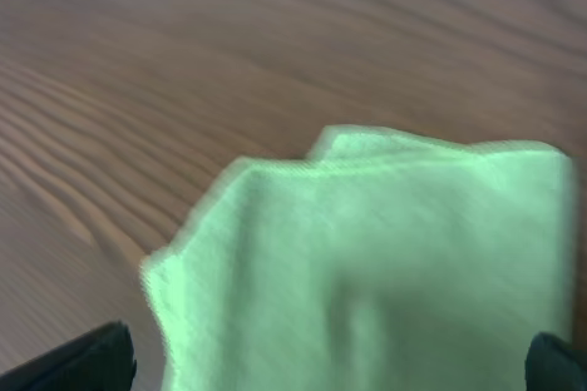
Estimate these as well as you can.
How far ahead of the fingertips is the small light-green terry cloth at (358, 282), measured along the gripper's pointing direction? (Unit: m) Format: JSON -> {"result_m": 0.083}
